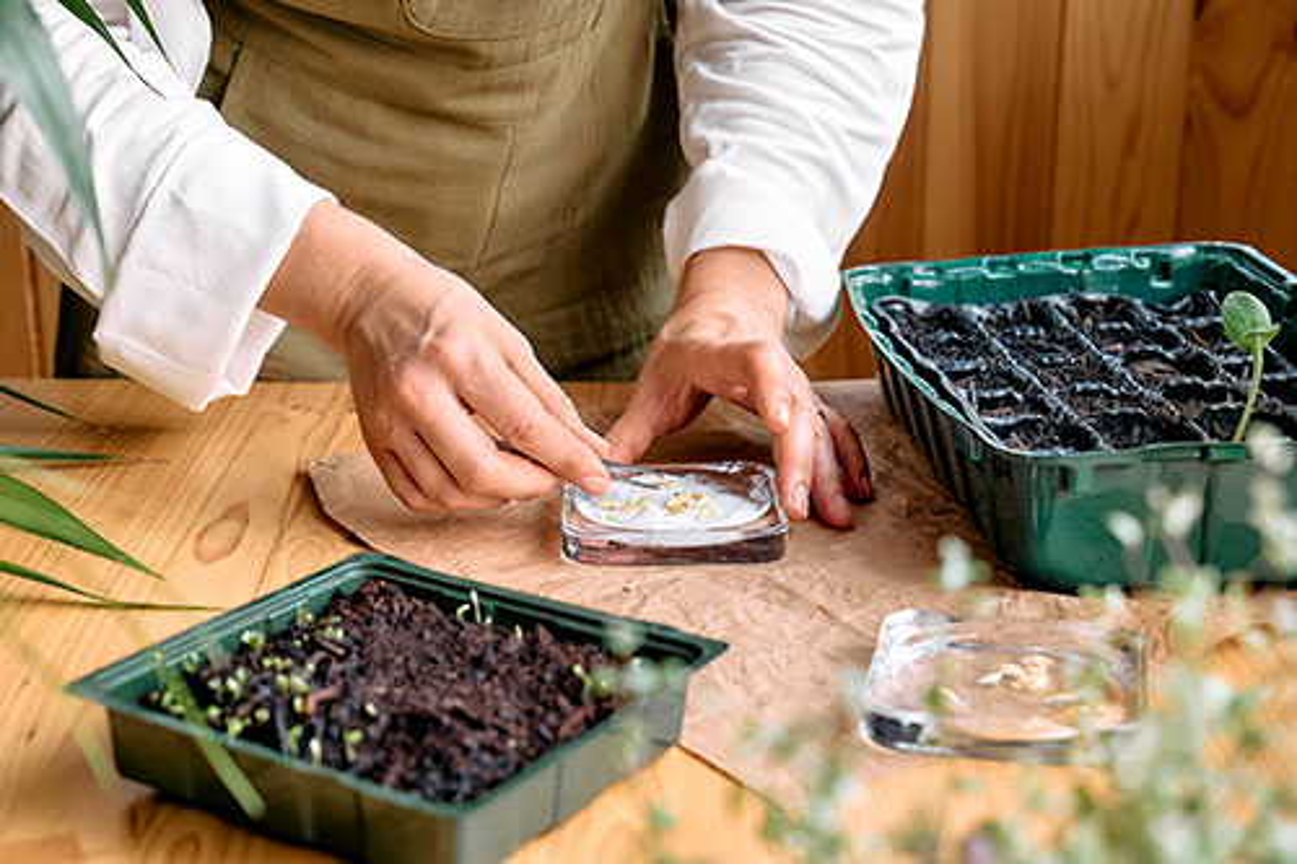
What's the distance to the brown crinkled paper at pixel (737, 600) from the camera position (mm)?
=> 941 mm
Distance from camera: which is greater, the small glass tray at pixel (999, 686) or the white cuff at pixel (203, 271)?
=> The white cuff
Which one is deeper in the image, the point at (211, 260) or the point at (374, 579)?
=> The point at (211, 260)
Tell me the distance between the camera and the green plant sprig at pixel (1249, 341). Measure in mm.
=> 974 mm
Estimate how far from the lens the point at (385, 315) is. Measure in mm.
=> 1011 mm
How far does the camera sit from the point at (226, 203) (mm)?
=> 1016 mm
